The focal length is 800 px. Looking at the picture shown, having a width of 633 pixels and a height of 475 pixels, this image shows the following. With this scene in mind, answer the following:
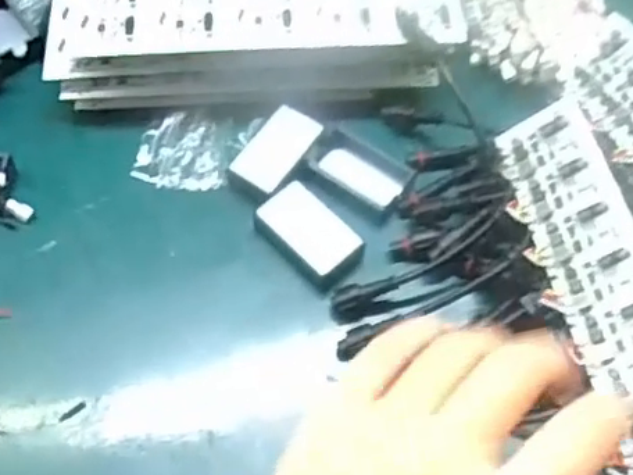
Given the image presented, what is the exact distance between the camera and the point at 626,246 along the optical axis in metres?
0.343

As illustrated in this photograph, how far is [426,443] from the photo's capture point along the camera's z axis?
24.3 cm

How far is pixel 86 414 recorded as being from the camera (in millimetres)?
368

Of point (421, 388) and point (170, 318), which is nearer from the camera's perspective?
point (421, 388)

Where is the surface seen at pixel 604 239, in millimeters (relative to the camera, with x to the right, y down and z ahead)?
(124, 1, 350)

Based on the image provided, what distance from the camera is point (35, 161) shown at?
434 millimetres

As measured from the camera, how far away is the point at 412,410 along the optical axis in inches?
9.87

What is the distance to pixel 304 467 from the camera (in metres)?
0.252

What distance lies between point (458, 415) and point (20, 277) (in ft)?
0.813

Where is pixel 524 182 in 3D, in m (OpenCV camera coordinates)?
(0.097, -0.026, 0.380)

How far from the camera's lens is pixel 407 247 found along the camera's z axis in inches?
15.75

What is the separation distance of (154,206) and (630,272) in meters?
0.233

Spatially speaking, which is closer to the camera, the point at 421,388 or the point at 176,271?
the point at 421,388

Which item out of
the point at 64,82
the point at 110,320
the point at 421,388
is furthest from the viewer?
the point at 64,82

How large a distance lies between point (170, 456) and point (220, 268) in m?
0.096

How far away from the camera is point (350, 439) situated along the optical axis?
0.828 ft

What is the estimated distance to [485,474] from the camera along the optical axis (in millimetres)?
235

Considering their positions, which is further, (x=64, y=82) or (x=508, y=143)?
(x=64, y=82)

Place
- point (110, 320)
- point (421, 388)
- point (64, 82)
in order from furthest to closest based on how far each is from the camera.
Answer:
point (64, 82)
point (110, 320)
point (421, 388)

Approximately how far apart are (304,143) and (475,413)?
8.34 inches

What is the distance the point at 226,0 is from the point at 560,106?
0.588 feet

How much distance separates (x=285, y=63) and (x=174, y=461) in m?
0.208

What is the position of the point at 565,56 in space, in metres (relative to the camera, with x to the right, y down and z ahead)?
(0.133, -0.097, 0.434)
